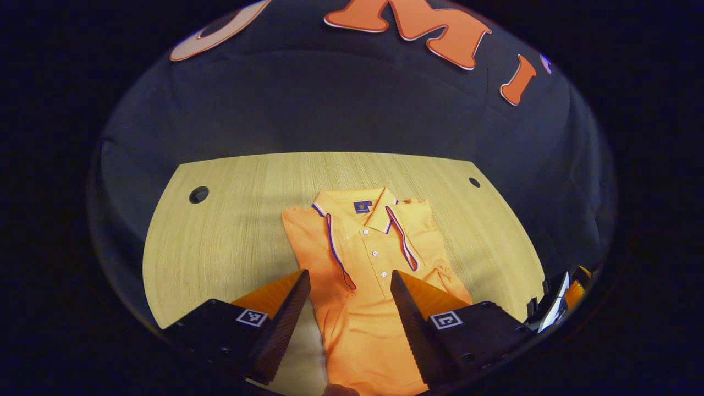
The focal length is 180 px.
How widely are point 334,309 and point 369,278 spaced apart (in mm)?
83

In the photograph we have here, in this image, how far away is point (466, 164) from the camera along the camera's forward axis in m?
0.646

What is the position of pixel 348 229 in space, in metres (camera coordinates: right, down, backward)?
(-0.005, 0.059, -0.320)

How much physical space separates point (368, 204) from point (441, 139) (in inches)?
14.94

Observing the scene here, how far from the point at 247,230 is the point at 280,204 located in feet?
0.307

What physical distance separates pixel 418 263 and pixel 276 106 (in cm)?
46.6

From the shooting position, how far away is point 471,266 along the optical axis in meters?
0.301

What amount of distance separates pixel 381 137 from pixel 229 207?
0.441 meters

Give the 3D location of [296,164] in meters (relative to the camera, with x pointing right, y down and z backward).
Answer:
(-0.149, -0.112, -0.445)

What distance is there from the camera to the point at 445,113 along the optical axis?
0.394m

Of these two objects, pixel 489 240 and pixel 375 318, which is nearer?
pixel 375 318

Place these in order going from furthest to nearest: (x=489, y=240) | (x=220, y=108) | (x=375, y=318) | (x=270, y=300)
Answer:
(x=489, y=240), (x=220, y=108), (x=375, y=318), (x=270, y=300)

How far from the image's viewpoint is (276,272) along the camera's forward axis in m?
0.246

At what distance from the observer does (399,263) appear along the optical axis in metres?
0.292

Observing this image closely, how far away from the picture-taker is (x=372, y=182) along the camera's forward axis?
1.438 ft

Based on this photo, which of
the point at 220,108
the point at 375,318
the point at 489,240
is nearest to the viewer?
the point at 375,318

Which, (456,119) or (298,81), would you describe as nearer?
(298,81)

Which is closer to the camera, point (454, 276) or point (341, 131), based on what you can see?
point (454, 276)

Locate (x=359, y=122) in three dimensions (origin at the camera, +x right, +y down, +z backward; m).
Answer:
(0.019, -0.224, -0.401)

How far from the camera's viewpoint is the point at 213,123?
283mm

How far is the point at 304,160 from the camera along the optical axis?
1.509 feet

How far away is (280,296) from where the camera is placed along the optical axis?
9.4 centimetres

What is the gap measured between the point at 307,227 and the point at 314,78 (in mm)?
335
